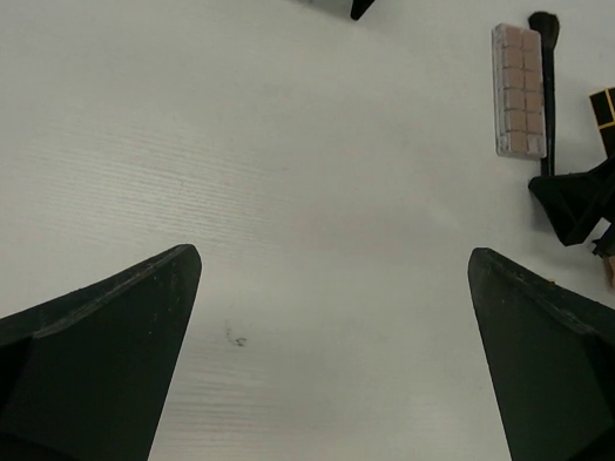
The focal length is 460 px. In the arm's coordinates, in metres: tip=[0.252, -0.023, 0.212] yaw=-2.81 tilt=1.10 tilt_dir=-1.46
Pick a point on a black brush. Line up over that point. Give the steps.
Black brush: pixel (545, 24)
Spot straight below the gripper: (235, 268)
Gap right in the picture ~ 0.288 m
Gap up in the picture ~ 0.248 m
Picture right, in the arm's axes = (cos(yaw), sin(yaw)) = (cos(-2.81), sin(-2.81)) = (-0.946, -0.326)
Picture up, in the arm's axes = (-sin(yaw), cos(yaw)) = (0.326, -0.946)
Move = gap right * picture right + gap up * picture up = 0.288 * (-0.946, -0.326) + 0.248 * (0.326, -0.946) = (-0.192, -0.328) m
New position = tip + move = (0.252, -0.023) + (-0.192, -0.328) = (0.060, -0.351) m
Length of the move = sqrt((-0.192)**2 + (-0.328)**2) = 0.380 m
Lined up before moving (within 0.02 m)? 0.380 >= 0.02, so no
